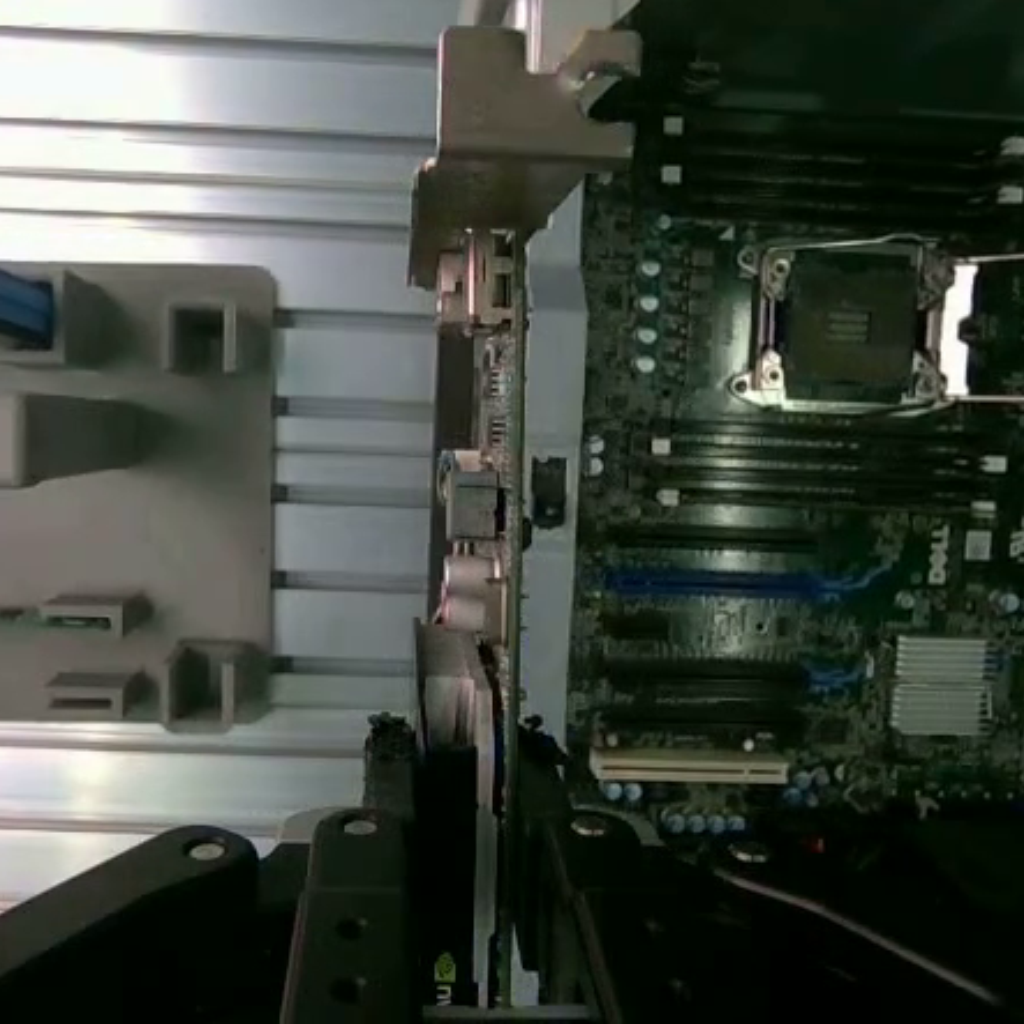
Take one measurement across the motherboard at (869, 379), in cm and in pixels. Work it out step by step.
Actual span ~ 30.4 cm
Edge pixels: (856, 810), (878, 124)
Span in the image = sqrt((878 - 856)**2 + (810 - 124)**2) = 686 px
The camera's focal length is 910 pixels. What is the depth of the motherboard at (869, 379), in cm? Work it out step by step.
Depth = focal length * actual span / span in the image = 910 * 30.4 / 686 = 40.3 cm
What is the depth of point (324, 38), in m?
0.40
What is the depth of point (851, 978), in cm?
8.5
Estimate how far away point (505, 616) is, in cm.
14.1
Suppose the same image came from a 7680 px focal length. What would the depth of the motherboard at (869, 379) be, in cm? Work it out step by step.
Depth = focal length * actual span / span in the image = 7680 * 30.4 / 686 = 340.3 cm
